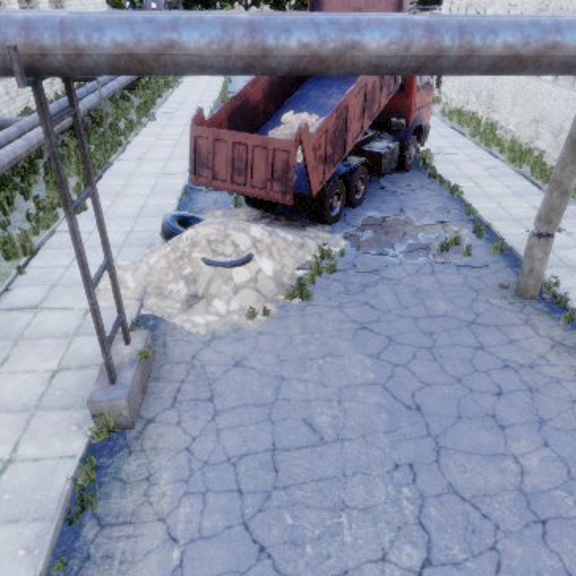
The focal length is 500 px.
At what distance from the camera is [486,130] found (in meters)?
23.2

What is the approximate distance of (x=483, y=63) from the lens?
551 cm

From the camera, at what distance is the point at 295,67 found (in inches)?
216

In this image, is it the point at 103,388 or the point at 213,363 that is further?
the point at 213,363

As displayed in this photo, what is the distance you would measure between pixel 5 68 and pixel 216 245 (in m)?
6.13

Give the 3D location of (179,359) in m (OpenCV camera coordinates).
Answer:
(-1.92, 1.28, 9.13)

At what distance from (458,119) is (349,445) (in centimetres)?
2249

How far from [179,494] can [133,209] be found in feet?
35.4

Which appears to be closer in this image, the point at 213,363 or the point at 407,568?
the point at 407,568

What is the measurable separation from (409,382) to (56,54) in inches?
262

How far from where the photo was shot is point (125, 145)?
21.7m

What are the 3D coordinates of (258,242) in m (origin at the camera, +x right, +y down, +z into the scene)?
(-0.65, -1.03, 11.60)

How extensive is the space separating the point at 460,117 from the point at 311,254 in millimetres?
17026

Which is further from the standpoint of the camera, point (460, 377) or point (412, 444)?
point (460, 377)

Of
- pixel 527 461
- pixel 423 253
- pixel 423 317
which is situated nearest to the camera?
pixel 527 461

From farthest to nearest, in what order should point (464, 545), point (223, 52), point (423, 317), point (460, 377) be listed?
point (423, 317), point (460, 377), point (464, 545), point (223, 52)

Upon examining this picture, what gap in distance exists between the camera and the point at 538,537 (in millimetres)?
5867

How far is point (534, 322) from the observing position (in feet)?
32.4

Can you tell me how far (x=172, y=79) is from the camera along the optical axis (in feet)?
121

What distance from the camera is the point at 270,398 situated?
8.16 m

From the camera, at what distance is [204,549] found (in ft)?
19.4

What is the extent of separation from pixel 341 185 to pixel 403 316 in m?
5.21

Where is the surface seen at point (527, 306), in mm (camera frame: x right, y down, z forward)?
(5092, 407, 10384)
